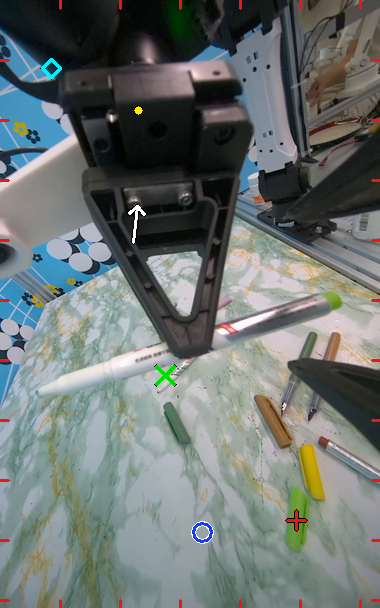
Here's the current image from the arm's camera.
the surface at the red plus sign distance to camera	0.191 metres
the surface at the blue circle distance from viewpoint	0.214 metres
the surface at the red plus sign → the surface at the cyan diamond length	0.375 metres
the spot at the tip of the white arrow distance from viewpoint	0.091 metres
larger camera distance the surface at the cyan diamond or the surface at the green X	The surface at the green X
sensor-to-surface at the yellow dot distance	0.076 metres
